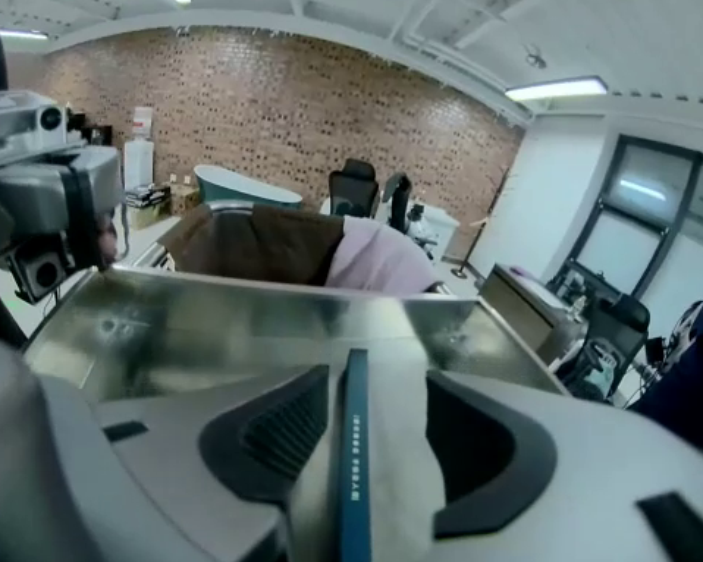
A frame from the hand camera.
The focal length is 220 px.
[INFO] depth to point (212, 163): 267.4 cm
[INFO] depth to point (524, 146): 225.6 cm
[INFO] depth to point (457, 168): 275.6 cm
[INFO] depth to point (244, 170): 277.3 cm
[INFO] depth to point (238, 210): 45.5 cm
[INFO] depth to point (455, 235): 339.0 cm
